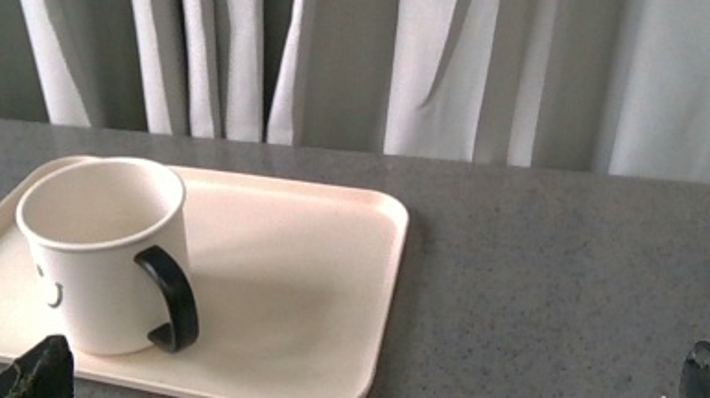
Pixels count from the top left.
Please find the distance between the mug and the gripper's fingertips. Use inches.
Approx. 12.1 in.
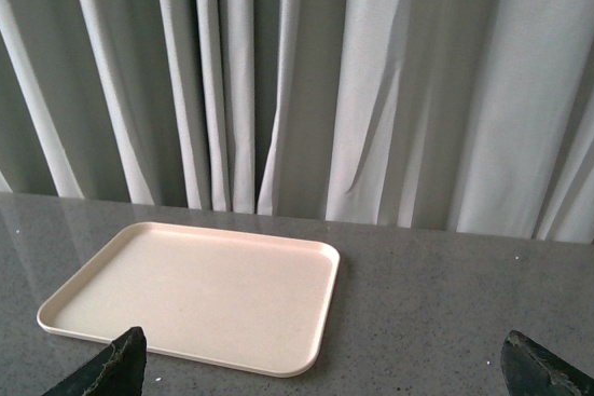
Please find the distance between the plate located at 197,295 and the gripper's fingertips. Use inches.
Approx. 16.3 in.
